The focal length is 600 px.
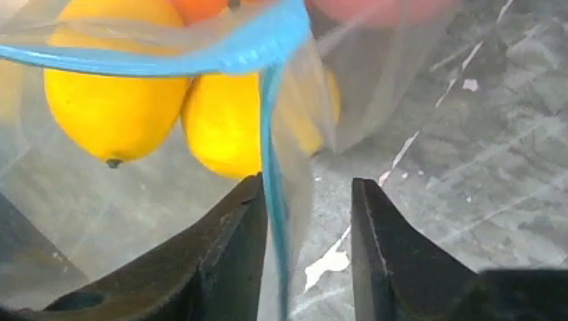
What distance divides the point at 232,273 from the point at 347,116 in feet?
0.75

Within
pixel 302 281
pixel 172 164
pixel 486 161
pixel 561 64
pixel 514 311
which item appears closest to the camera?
pixel 514 311

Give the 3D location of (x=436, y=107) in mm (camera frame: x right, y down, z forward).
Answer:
(82, -28, 317)

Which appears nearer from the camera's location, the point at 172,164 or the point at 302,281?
the point at 302,281

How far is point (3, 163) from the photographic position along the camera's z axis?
1.475 ft

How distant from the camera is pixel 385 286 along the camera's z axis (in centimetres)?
8.2

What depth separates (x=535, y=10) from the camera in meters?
0.29

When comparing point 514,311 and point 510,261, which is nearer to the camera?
point 514,311

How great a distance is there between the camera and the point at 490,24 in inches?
11.81

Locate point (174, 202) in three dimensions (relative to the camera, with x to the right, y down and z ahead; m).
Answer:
(-0.069, 0.026, 0.393)

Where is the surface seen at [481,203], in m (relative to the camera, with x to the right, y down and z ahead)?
(0.104, 0.023, 0.313)

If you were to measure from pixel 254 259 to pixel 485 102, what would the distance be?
0.21m

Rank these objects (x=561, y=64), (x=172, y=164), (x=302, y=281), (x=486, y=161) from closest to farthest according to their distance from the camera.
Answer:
(x=561, y=64)
(x=486, y=161)
(x=302, y=281)
(x=172, y=164)

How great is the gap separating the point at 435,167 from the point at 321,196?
69 millimetres

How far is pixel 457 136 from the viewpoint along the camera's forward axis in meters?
0.31

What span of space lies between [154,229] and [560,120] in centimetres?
25.6

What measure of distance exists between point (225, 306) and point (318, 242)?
0.851ft

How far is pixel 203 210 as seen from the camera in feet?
1.26

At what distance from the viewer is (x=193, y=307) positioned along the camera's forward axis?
0.257 feet

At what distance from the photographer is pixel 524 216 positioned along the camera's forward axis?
305mm

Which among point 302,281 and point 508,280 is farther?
point 302,281

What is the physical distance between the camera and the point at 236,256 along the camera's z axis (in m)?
0.11

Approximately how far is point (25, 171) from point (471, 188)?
309mm
